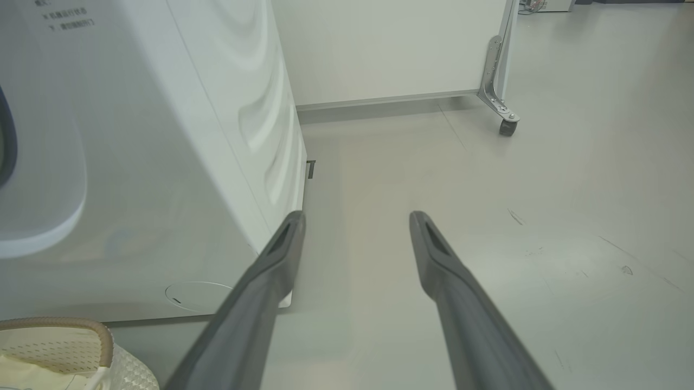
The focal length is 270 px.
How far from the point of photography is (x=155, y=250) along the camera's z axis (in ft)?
0.979

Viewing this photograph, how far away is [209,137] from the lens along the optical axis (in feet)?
0.753

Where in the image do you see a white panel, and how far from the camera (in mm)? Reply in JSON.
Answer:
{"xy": [390, 49], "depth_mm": 739}

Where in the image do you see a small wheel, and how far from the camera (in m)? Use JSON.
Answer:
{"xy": [507, 128], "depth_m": 0.748}

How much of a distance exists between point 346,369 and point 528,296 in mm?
316

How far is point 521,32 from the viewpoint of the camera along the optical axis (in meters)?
1.595

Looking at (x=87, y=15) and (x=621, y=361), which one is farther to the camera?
(x=621, y=361)

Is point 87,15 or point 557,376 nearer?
point 87,15

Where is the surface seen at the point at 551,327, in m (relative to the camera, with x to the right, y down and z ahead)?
(0.310, 0.170, 0.389)

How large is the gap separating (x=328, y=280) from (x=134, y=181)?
1.106 ft

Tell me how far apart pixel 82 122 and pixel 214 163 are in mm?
96

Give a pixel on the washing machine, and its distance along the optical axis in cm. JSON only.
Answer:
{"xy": [162, 135], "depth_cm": 20.3}

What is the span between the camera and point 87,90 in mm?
175

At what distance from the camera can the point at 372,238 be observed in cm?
55.0

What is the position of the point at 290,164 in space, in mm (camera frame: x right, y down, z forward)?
(-114, -103, 531)

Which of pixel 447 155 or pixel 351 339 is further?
pixel 447 155

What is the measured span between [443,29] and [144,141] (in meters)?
0.802

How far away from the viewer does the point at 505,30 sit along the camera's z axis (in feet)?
2.370

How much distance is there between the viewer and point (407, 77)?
796 mm

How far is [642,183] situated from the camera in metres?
0.579
